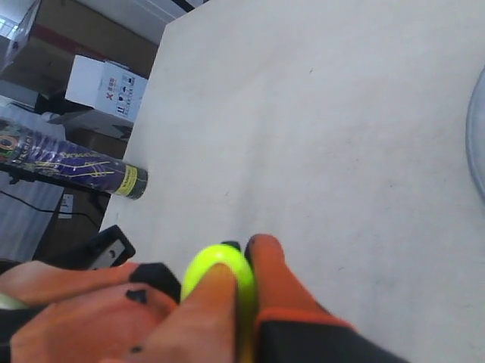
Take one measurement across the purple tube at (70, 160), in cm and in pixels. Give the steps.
True size: about 6.2 cm
Opposite edges: (63, 180), (76, 144)
Size in pixels = sqrt((76 - 63)^2 + (180 - 144)^2) = 38 px
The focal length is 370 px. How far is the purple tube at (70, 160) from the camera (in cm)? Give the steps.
Depth = focal length * true size / size in pixels = 370 * 6.2 / 38 = 60.4 cm
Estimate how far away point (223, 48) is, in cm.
66.8
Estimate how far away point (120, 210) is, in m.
0.77
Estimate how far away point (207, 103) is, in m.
0.65
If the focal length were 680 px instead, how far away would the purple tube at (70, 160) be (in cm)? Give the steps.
Depth = focal length * true size / size in pixels = 680 * 6.2 / 38 = 110.9 cm
